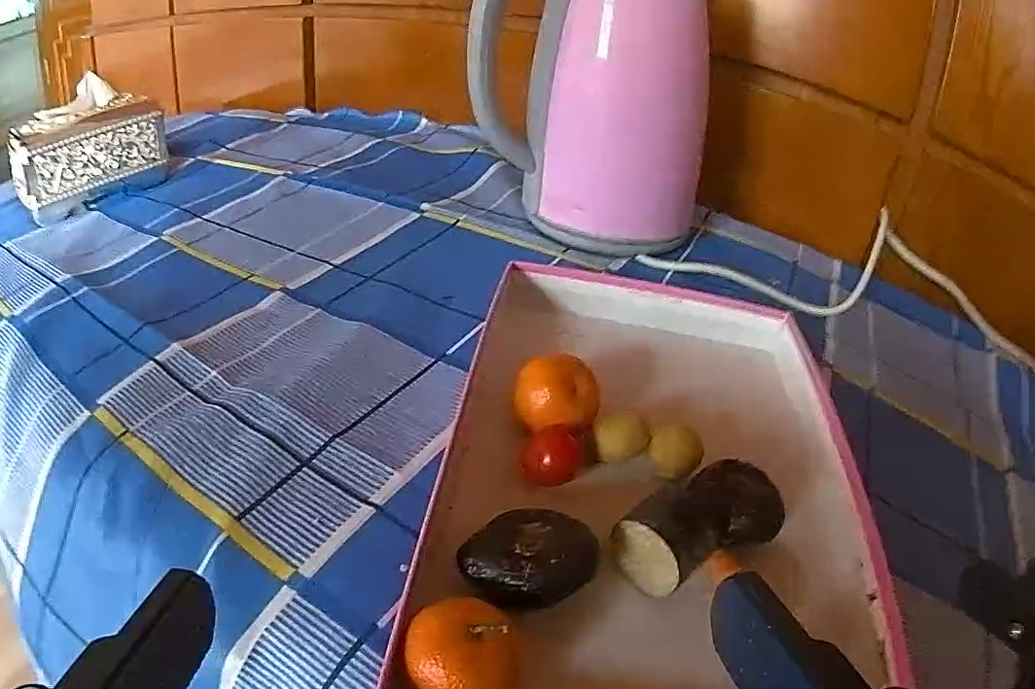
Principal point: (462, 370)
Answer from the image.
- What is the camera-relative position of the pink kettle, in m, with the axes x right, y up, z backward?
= (0.107, 0.175, -0.401)
